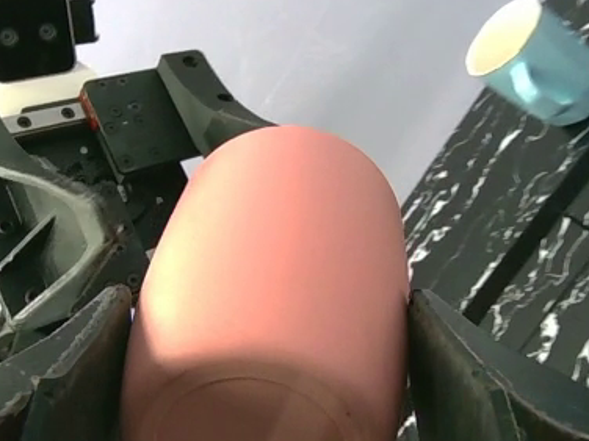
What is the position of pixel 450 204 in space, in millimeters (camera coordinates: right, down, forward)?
(177, -19, 700)

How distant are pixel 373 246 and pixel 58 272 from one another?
12.8 cm

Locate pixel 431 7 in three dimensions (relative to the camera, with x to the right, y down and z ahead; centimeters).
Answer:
(16.6, -26.0, 74.6)

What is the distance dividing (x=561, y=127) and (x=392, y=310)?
1.753 feet

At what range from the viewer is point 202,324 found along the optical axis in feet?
0.369

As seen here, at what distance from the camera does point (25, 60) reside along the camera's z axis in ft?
0.922

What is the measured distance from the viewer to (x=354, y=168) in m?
0.169

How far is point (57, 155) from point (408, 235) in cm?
53.1

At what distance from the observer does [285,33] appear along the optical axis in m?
0.726

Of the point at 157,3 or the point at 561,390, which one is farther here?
the point at 157,3

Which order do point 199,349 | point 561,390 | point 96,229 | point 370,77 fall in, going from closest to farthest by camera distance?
point 561,390, point 199,349, point 96,229, point 370,77

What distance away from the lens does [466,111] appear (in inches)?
30.25

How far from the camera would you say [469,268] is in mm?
616

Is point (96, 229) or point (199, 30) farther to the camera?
point (199, 30)

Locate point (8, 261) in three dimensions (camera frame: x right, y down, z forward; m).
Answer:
(-0.105, 0.015, 0.222)

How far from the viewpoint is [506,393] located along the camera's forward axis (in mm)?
84

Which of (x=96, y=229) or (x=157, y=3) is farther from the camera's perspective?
(x=157, y=3)

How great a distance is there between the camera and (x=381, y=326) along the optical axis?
127 millimetres

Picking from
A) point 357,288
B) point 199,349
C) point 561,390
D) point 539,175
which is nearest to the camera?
point 561,390

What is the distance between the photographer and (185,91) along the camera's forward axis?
0.277m

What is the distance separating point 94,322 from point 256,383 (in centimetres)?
3.3

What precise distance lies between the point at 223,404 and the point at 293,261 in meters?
0.032
